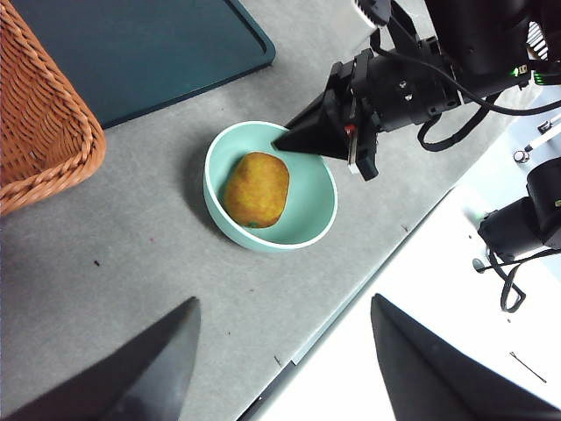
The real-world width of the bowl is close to 12.0 centimetres.
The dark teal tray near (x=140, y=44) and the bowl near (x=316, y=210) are 23.9 centimetres apart.
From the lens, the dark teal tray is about 39.5 centimetres away.
